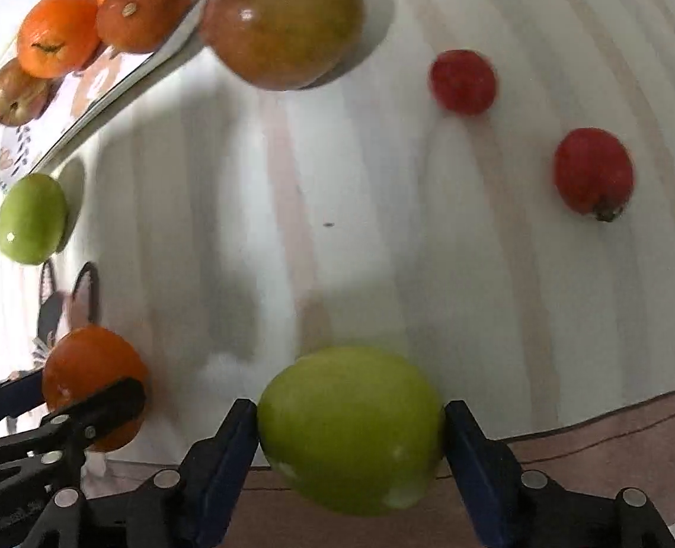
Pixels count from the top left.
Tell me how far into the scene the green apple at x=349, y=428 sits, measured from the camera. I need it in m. 0.084
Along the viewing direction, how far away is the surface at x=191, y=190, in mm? 168
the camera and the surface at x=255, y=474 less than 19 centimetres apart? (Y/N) Y
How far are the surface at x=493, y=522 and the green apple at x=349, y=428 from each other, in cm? 4.2
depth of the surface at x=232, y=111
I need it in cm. 16.4
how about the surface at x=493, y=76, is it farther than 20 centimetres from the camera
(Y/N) N
